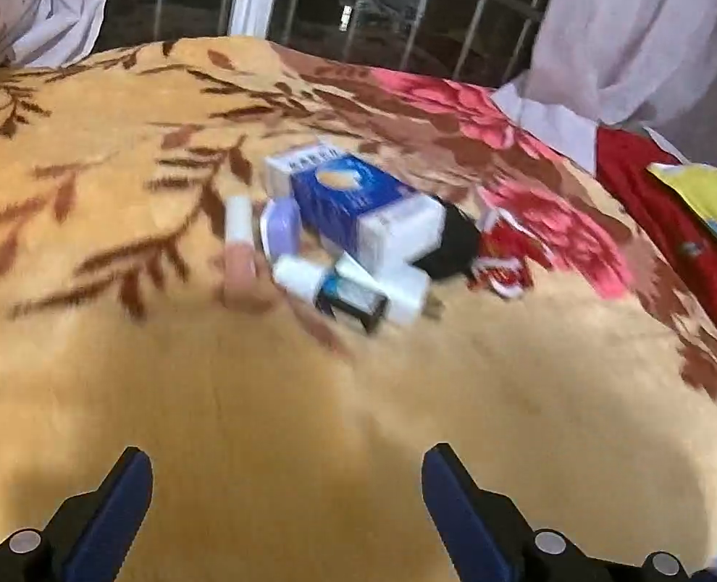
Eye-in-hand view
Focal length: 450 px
How far away does pixel column 491, row 48 sit from the point where this was shot in mm? Number only. -> 756
Pixel column 90, row 475 is how far from the camera in mm? Number only. -> 117
Is pixel column 278, row 537 further away from the camera than pixel column 376, row 310? -> no
Estimate how far from the lens pixel column 633, row 315 is. Answer in mm. Number only. -> 380
From the camera, how far is pixel column 149, row 192 in mm? Number only. -> 263
Estimate how far from the lens pixel column 512, row 429 is. Answer in mm. Number only. -> 184
In three-dimensional space, how far apart are pixel column 491, row 48 and pixel column 512, row 429 in mm? Number only. -> 810
